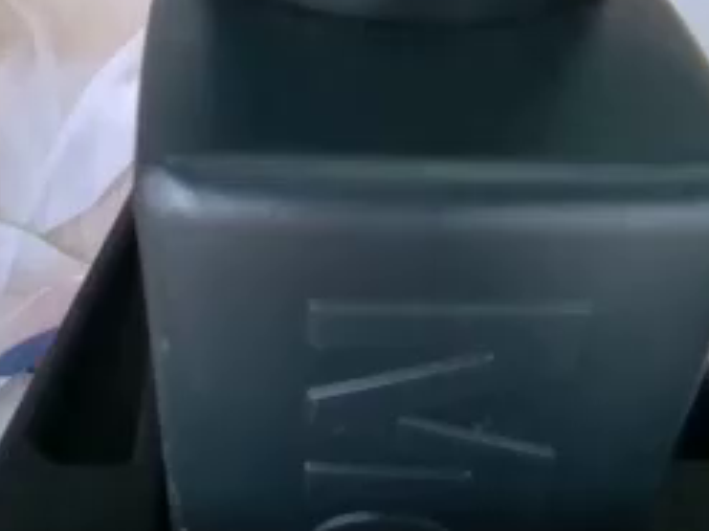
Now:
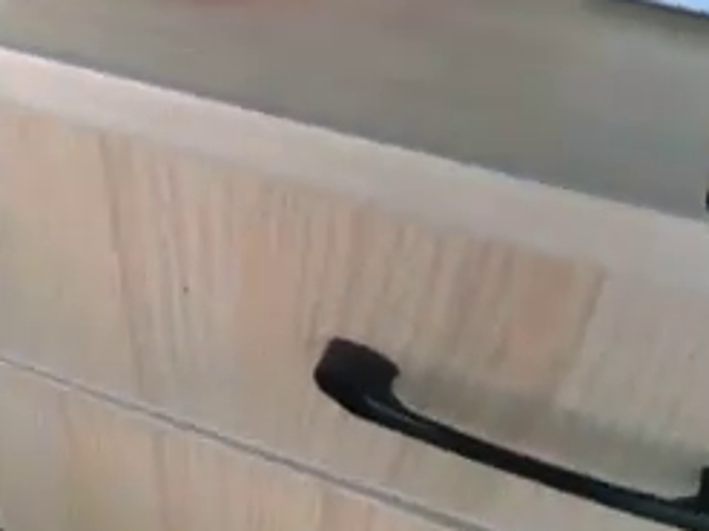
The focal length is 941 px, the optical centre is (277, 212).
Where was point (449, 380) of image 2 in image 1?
out of view
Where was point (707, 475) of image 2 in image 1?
out of view
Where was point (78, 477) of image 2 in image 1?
out of view
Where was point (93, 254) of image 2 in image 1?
out of view
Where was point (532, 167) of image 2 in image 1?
out of view
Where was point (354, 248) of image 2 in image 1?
out of view
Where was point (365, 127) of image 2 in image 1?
out of view
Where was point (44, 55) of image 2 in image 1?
out of view
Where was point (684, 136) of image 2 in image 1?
out of view
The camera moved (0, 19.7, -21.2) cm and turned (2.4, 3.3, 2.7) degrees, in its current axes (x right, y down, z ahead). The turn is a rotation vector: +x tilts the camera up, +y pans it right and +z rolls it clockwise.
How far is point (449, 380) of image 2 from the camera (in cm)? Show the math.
In image 1: out of view, so can't triangulate
Depth ≈ 29.5 cm
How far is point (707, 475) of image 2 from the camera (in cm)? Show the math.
In image 1: out of view, so can't triangulate
Depth ≈ 27.7 cm
